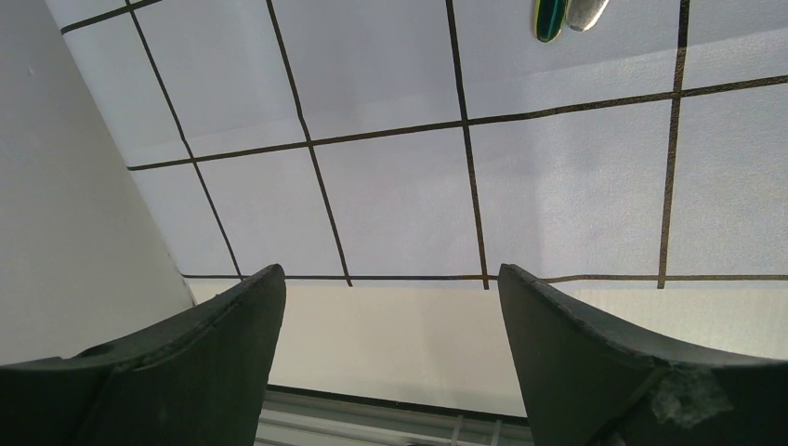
Compute the distance from the fingertips to the green-tinted utensil at (548,19). (Unit: inches) Roughly is fine. -> Estimated at 4 inches.
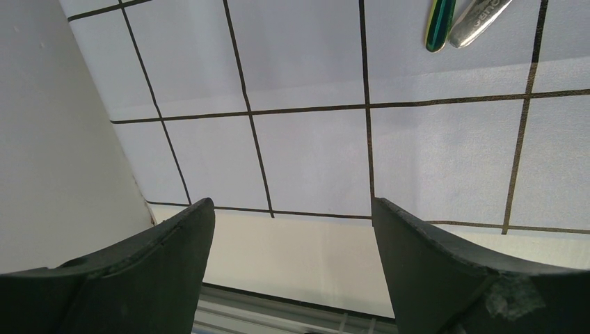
Compute the distance from the fingertips to the green-tinted utensil. (Unit: inches) Roughly is fine. -> Estimated at 4 inches.
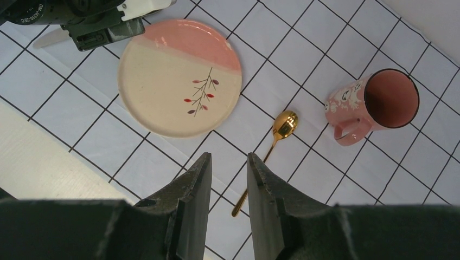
Compute the distance from the fingertips to the plate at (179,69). (Unit: inches) Roughly is fine. -> Estimated at 12 inches.
